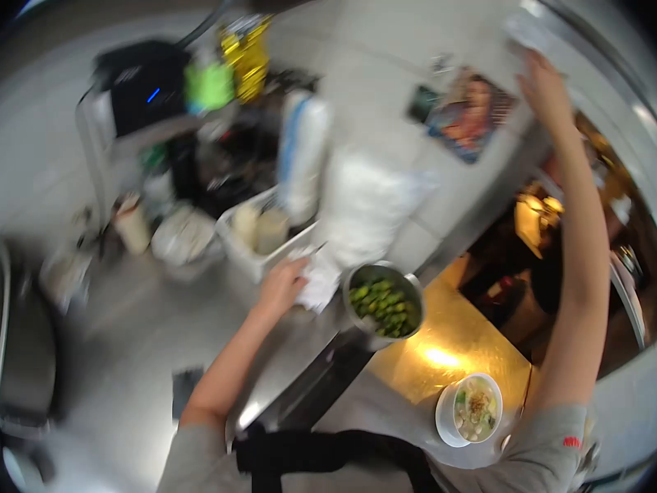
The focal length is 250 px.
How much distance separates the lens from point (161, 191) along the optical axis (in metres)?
0.609

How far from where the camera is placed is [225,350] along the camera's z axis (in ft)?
1.126

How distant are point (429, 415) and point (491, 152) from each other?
59.7 centimetres

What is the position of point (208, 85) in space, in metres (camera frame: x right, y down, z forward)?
(-0.199, -0.273, 0.326)

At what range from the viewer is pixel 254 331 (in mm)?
366

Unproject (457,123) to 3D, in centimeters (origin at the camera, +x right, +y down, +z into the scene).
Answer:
(24.6, -23.7, 39.7)

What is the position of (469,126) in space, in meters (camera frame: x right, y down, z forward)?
(0.265, -0.227, 0.383)

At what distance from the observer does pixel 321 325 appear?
0.649m

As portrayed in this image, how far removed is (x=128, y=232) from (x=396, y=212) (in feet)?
2.160

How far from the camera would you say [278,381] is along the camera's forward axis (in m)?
0.480

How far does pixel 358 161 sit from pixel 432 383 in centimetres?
54.7

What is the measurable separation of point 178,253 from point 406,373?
0.618 m

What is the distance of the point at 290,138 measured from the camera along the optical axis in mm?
494

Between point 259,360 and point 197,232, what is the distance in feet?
1.150

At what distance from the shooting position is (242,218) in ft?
1.758

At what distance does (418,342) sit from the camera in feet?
2.067

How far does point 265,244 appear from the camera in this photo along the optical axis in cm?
57.1
